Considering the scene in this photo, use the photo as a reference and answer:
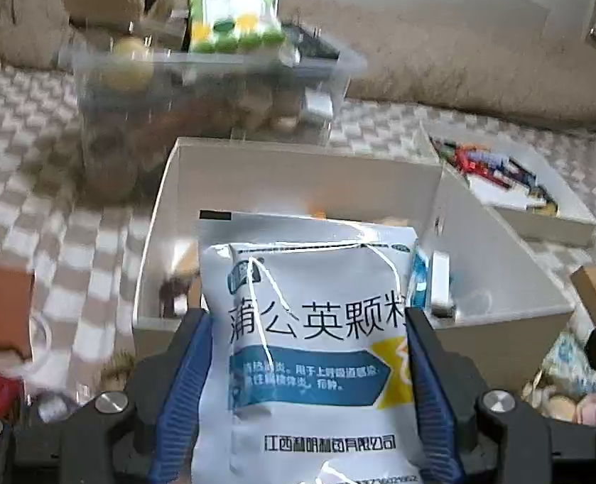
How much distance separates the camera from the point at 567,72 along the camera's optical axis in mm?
1098

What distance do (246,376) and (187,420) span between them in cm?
1.9

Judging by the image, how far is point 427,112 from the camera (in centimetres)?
102.8

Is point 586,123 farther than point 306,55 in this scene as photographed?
Yes

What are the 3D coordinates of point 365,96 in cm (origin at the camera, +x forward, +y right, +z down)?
(100.9, 16.5, -35.3)

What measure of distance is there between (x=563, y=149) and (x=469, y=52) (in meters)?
0.373

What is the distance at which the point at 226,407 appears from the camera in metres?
0.105

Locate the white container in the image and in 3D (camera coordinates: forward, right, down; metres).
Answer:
(510,250), at (0.362, 0.192, 0.010)

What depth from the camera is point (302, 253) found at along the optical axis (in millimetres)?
123

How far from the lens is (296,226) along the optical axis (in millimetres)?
131

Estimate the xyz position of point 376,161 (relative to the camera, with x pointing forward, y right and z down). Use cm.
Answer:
(47.0, 8.7, -8.8)

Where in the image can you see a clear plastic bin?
(204, 107)

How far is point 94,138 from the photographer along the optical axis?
0.466 meters

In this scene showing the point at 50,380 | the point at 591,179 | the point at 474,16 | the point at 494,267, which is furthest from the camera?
the point at 474,16

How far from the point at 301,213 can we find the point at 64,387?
1.013 feet

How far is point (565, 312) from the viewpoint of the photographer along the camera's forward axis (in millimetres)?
274

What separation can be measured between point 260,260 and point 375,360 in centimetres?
4.2

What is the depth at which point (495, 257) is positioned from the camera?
38.4 centimetres

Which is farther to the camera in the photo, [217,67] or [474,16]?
[474,16]
